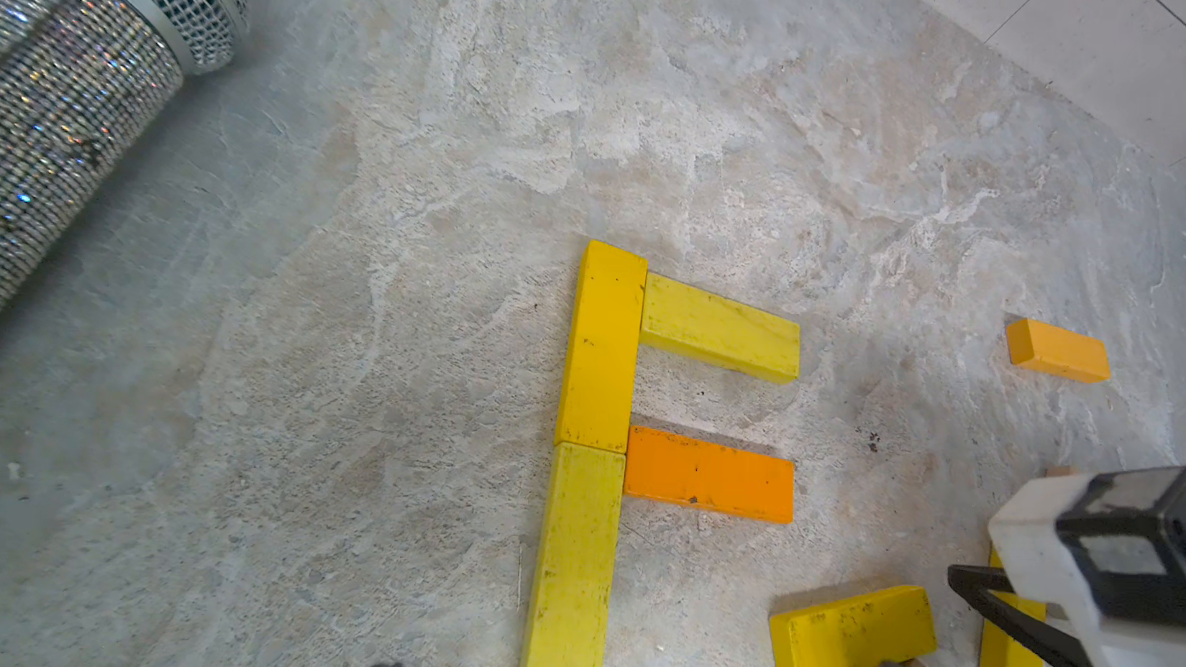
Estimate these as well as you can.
Width-wise, the orange bar at 689,472 comes in at 27 millimetres.
A grasp on the yellow block at 699,325 requires a jaw opening of about 31 millimetres.
Judging by eye, the yellow block at 699,325 is 227 millimetres from the camera.
